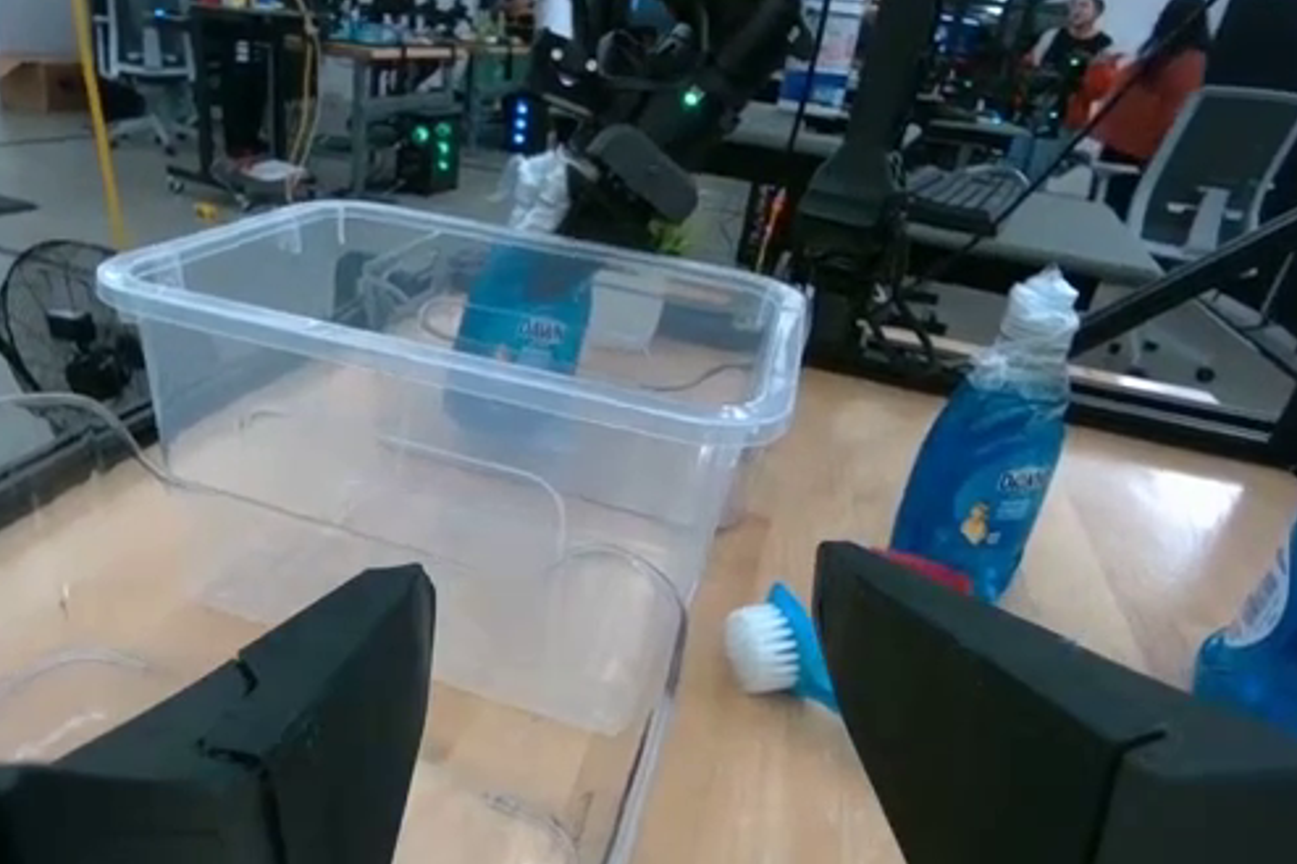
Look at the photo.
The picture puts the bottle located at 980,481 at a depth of 16.3 inches.
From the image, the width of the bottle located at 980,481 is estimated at 2.2 inches.
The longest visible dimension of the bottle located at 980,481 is 5.9 inches.
